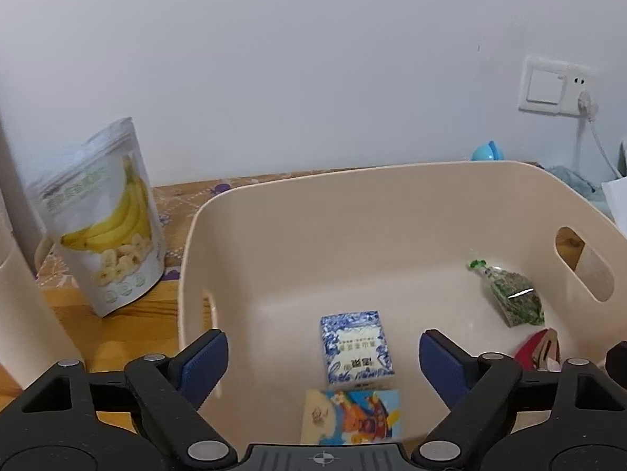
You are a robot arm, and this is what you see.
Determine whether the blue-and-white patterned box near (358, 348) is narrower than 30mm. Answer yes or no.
no
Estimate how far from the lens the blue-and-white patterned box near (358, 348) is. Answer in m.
0.280m
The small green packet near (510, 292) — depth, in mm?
310mm
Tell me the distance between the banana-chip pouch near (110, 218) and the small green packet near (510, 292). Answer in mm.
354mm
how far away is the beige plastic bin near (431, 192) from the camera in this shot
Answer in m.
0.317m
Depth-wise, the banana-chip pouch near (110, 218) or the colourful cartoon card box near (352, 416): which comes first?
the colourful cartoon card box
